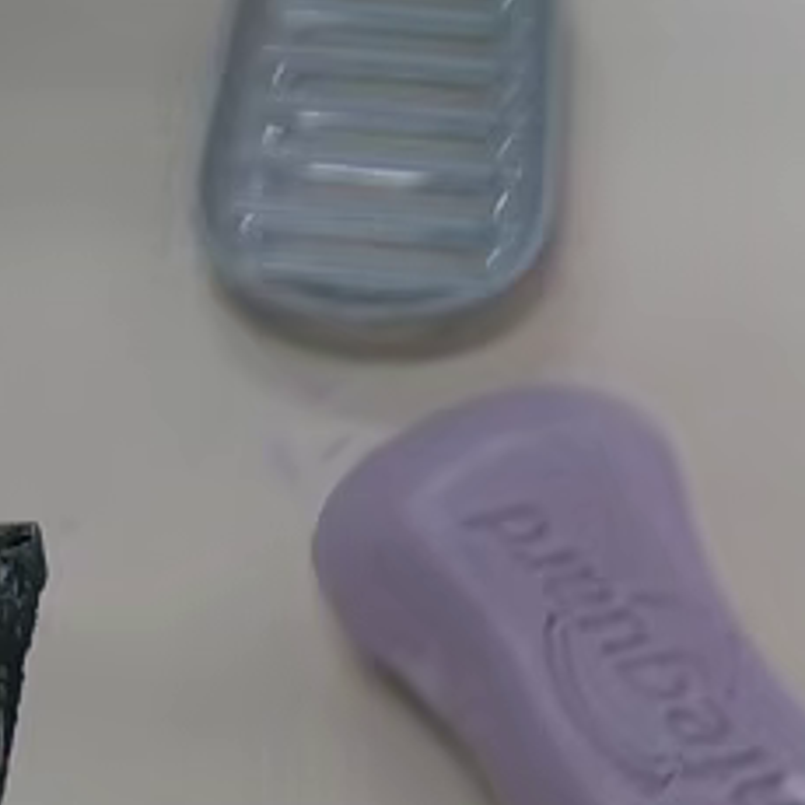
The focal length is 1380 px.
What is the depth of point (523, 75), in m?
0.228
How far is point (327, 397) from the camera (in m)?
0.195
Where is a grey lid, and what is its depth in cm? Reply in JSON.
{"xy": [386, 106], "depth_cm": 22.9}
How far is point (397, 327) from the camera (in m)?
0.202
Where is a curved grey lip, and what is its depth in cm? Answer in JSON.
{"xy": [355, 323], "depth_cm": 20.0}
